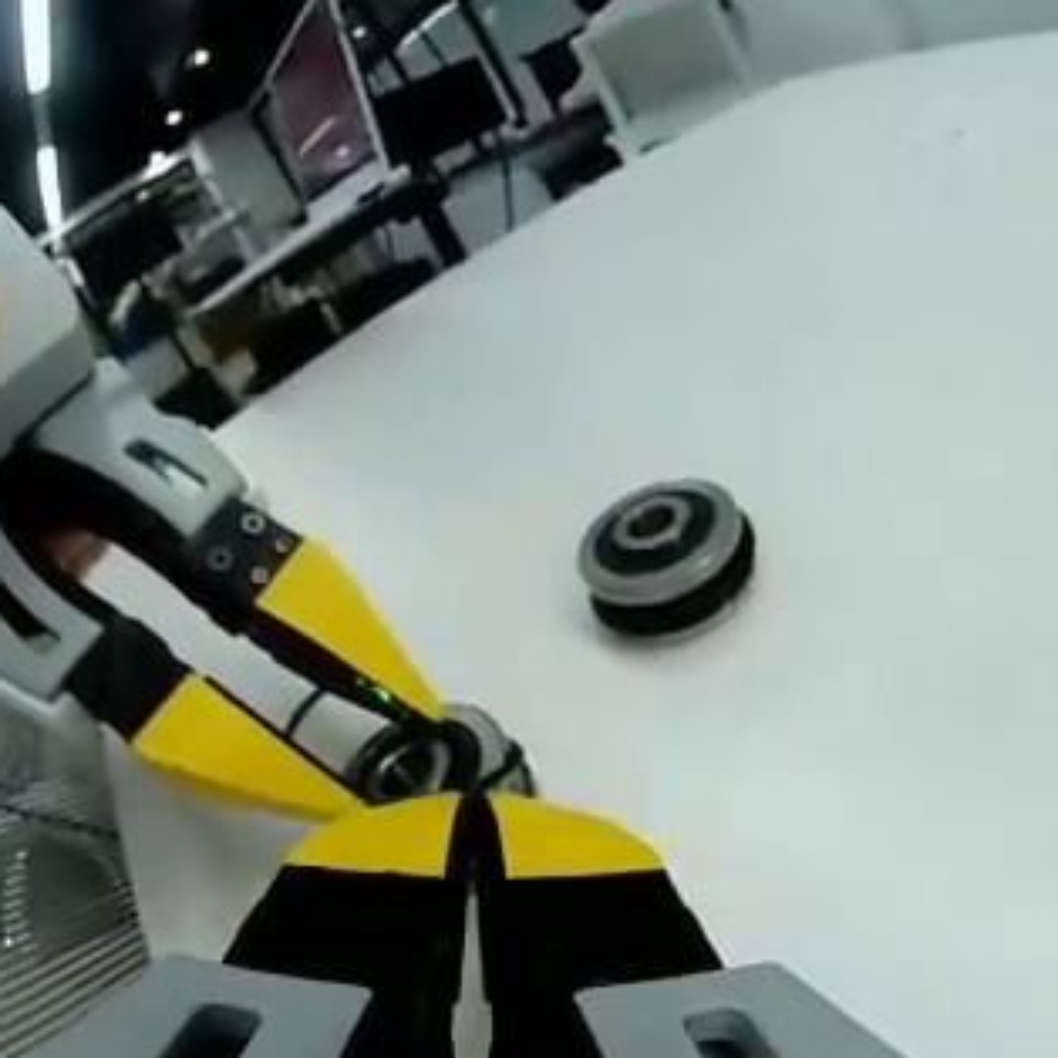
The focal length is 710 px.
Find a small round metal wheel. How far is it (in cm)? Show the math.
Pixel: (672, 554)
Edges: (586, 587), (753, 532)
Span in the image = √((753 - 586)² + (587 - 532)²) = 176 px
Real span ≈ 4.2 cm
Distance from the camera = focal length × real span / span in the image = 710 × 4.2 / 176 = 16.9 cm
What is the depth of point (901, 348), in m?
0.21
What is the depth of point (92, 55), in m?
3.13
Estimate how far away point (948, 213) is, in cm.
28.3
